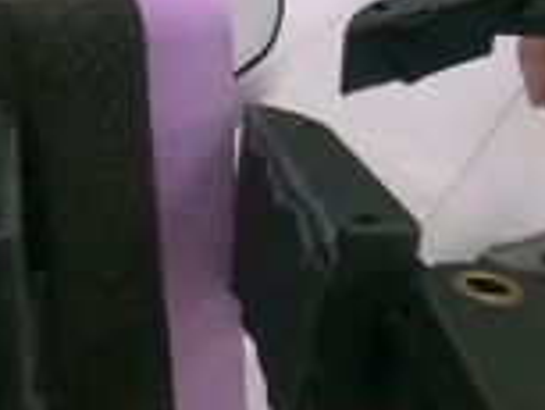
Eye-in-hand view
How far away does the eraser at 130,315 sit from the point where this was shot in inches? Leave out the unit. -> 4.0
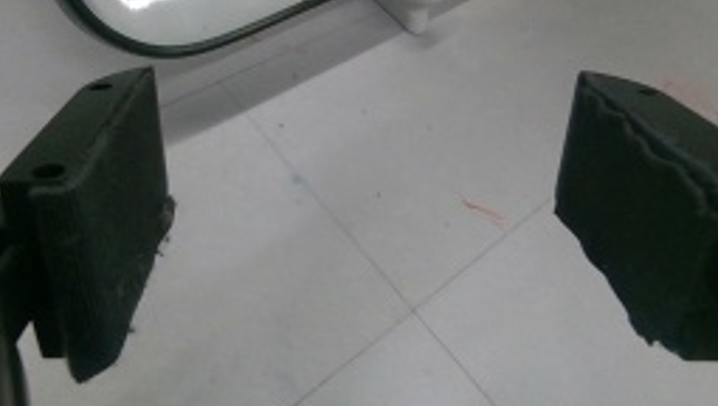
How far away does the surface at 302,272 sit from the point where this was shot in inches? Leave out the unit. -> 6.4
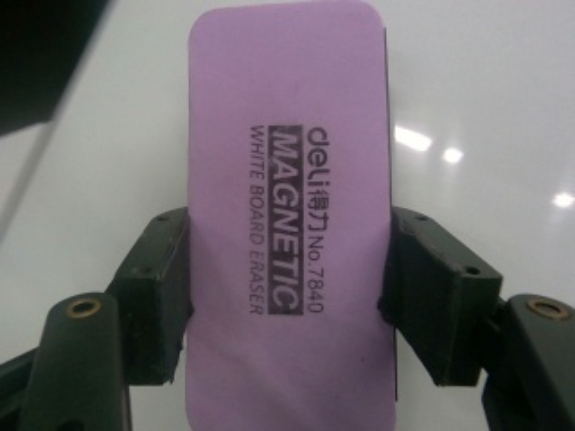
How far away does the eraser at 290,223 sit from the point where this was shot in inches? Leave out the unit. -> 3.4
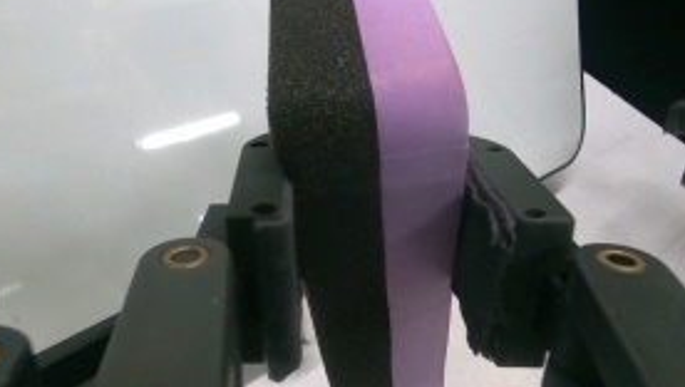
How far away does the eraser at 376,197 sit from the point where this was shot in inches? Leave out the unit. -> 3.6
